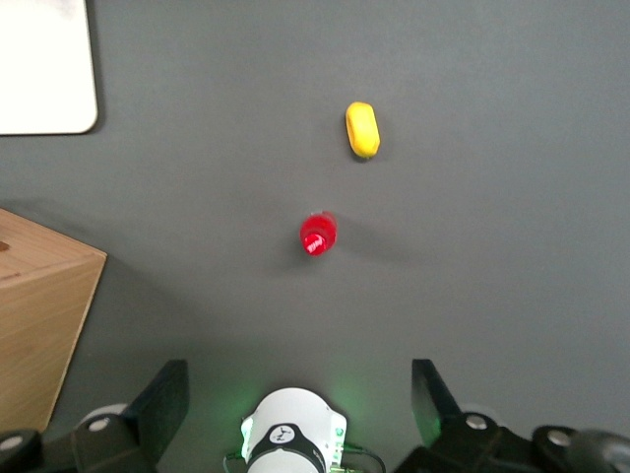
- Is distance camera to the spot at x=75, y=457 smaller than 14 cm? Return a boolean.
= true
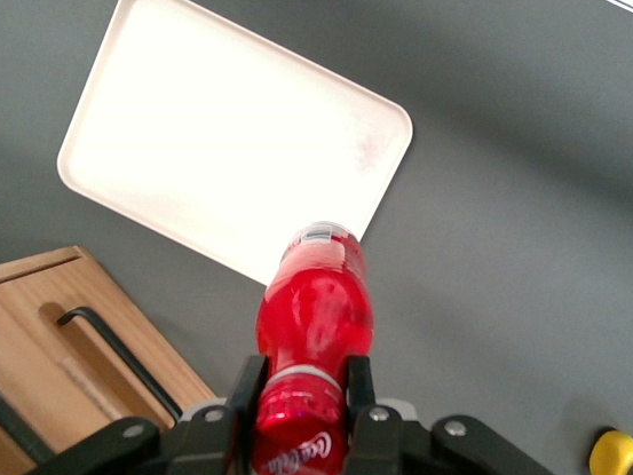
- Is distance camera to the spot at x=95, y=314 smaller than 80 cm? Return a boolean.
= true
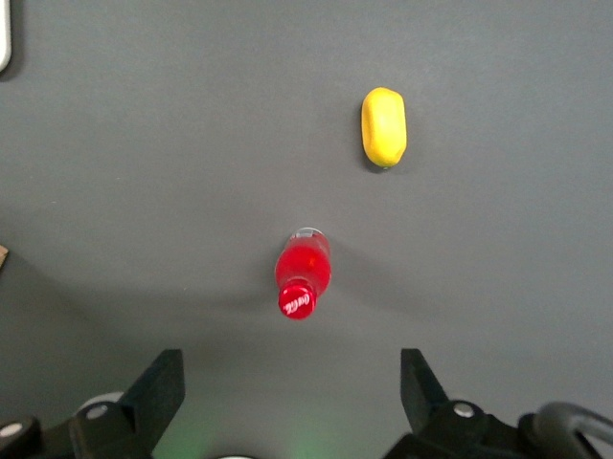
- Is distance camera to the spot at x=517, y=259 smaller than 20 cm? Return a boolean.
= false
